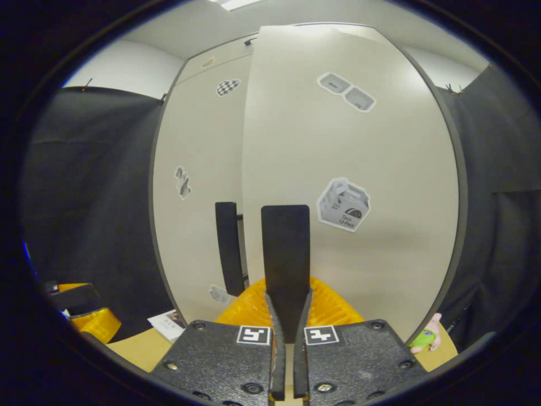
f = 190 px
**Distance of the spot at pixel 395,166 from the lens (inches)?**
~4.9in

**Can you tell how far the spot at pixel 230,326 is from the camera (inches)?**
~2.4in

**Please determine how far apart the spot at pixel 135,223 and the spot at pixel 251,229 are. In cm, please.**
~76.9cm

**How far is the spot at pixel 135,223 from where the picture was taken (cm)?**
~63.8cm

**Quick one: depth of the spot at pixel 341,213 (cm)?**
~13.8cm

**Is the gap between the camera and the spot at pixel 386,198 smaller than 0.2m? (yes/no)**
Yes

